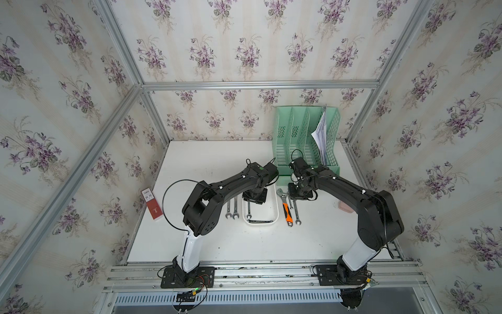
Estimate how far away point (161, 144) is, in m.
1.217
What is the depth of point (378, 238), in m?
0.458
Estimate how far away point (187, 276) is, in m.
0.629
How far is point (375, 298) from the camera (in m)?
0.708
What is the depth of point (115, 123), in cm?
75.1
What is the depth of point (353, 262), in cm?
61.8
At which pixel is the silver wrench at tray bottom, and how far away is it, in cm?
(251, 221), 89.2 cm
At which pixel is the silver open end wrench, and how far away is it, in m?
(298, 220), 0.893 m
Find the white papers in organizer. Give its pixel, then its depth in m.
(319, 133), 0.883 m
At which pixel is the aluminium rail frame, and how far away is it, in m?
(234, 281), 0.741 m
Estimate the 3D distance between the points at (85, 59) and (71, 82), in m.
0.111
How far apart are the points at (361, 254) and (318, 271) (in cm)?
25.6
